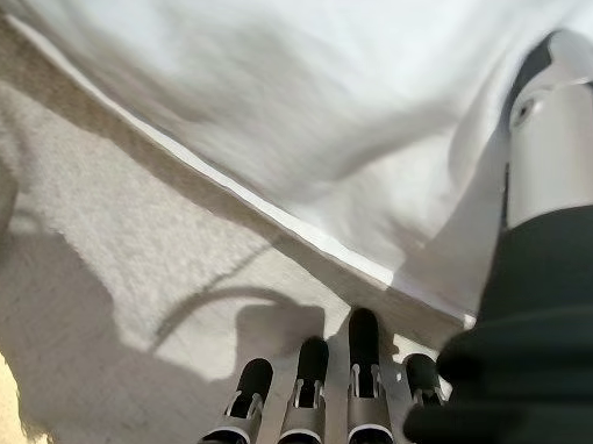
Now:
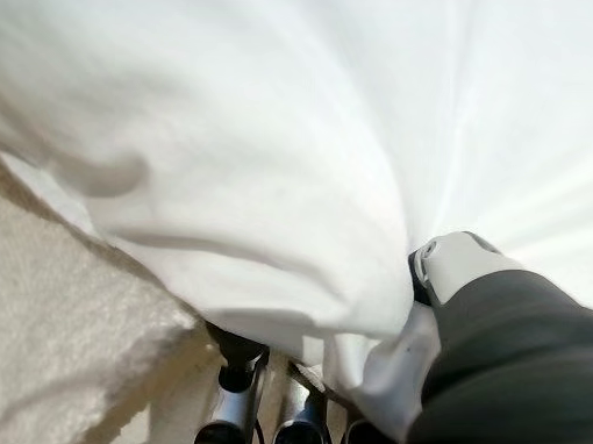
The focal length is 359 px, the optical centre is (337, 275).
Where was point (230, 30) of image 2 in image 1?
out of view
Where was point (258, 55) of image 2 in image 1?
out of view
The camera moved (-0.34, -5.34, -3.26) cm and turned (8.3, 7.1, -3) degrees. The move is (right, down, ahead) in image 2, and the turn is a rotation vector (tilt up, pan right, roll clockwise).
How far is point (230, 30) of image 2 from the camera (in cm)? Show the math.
In image 1: out of view, so can't triangulate
Estimated depth ≈ 9.0 cm
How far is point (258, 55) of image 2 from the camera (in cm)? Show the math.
In image 1: out of view, so can't triangulate
Estimated depth ≈ 9.2 cm
